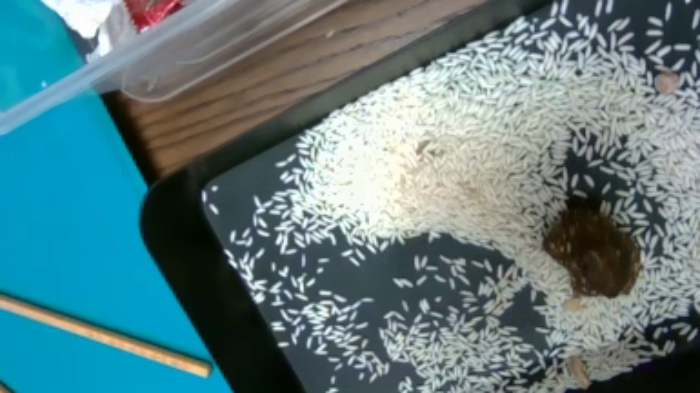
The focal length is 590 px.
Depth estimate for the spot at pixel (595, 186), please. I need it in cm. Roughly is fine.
Around 26 cm.
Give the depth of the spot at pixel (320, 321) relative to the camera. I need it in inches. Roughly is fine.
About 12 in.
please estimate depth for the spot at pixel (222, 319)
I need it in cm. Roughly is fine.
I'd estimate 29 cm.
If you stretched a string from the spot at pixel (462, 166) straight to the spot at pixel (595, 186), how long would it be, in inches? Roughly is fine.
It comes to 2 in.
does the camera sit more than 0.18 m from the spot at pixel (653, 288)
yes
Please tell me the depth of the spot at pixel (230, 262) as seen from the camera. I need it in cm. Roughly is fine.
That's 30 cm.
